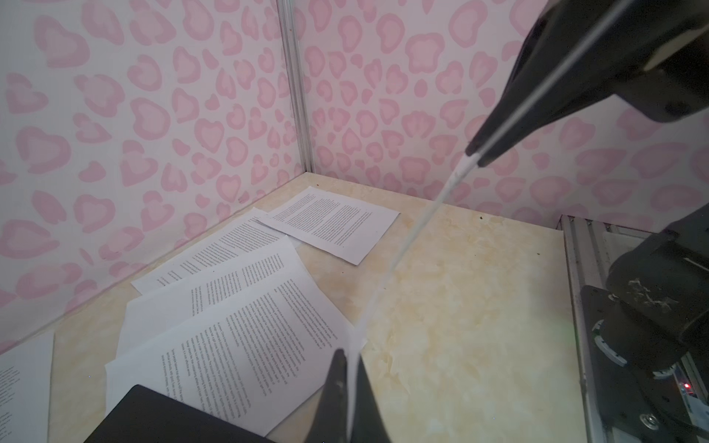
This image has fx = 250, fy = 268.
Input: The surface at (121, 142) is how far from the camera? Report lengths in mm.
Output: The depth is 463 millimetres.
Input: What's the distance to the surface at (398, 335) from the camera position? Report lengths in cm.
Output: About 35.4 centimetres from the camera.
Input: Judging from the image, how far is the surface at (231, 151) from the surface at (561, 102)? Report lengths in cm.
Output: It's about 69.1 centimetres.
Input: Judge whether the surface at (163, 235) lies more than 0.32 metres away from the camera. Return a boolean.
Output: true
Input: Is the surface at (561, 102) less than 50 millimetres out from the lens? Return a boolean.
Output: false
